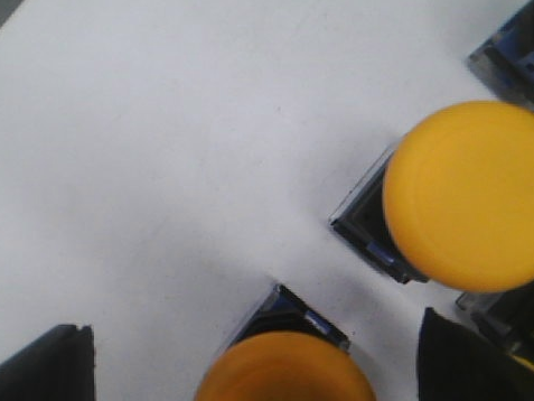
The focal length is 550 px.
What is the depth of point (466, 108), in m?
0.11
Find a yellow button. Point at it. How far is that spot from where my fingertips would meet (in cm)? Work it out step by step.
Where the fingertips would meet: pixel (254, 392), depth ≈ 11.6 cm
Yellow button: pixel (483, 193), depth ≈ 11.0 cm
Ahead = object depth − fingertip depth = 11.0 − 11.6 = -0.6 cm
Right of the fingertips ≈ 4.5 cm
Down from the fingertips ≈ -4.1 cm
Total distance = √(ahead² + right² + down²) = √((-0.6)² + 4.5² + (-4.1)²) = 6.1 cm
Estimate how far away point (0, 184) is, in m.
0.19
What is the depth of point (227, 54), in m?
0.19
